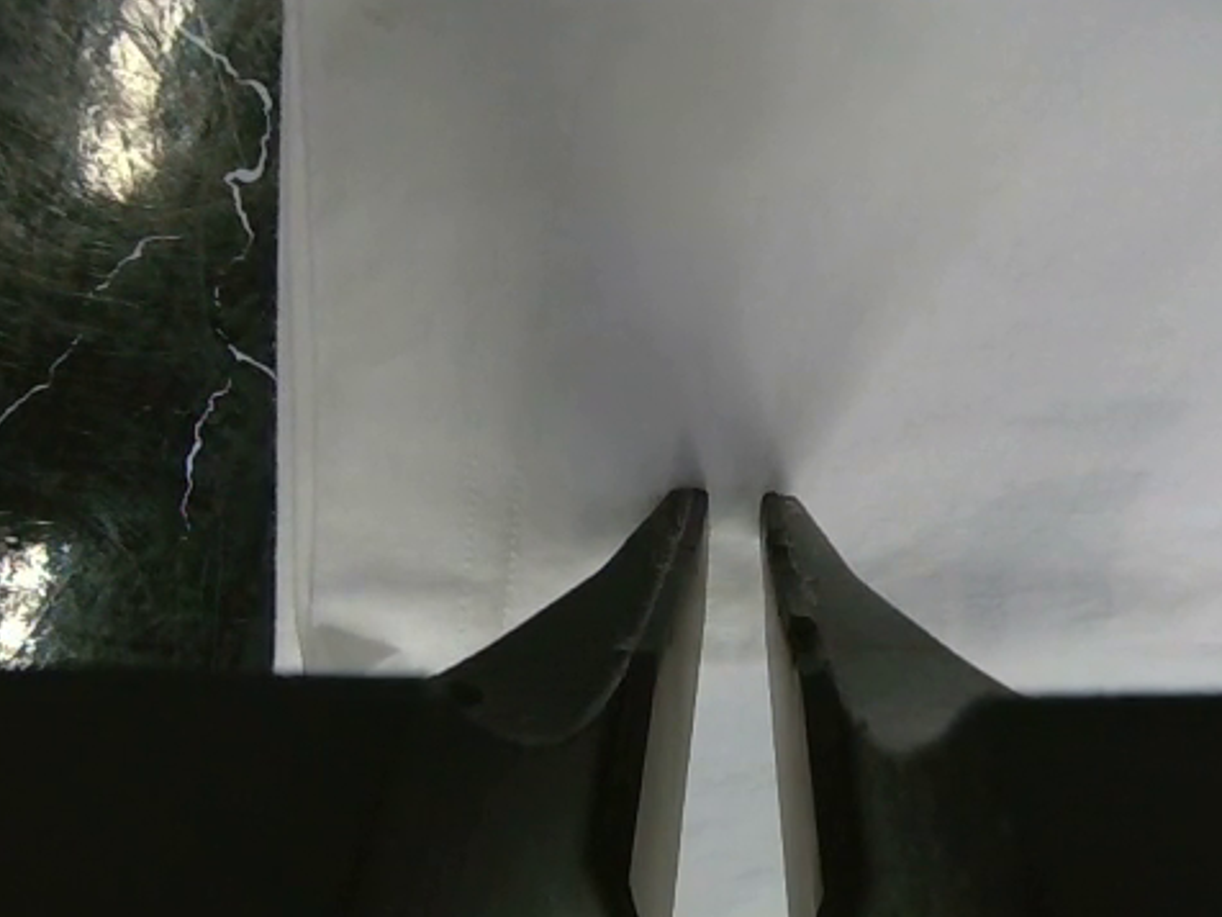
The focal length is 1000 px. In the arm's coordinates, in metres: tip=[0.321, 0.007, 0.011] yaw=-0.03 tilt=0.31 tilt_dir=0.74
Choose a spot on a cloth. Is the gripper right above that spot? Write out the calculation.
Cloth: at (940, 219)
Spot straight below the gripper: (720, 494)
Error right in the image ≈ 0.029 m
Error up in the image ≈ 0.044 m
Image right, in the arm's axes = (cos(yaw), sin(yaw)) = (cos(-0.03), sin(-0.03)) = (1.000, -0.030)
Image up, in the arm's axes = (-sin(yaw), cos(yaw)) = (0.030, 1.000)
Move = error right · image right + error up · image up = 0.029 · (1.000, -0.030) + 0.044 · (0.030, 1.000) = (0.030, 0.043) m
Target = tip + move = (0.321, 0.007) + (0.030, 0.043) = (0.351, 0.050) m
Distance to move = √(0.030² + 0.043²) = 0.052 m
Lined up (within 0.02 m)? 0.052 ≥ 0.02, so no
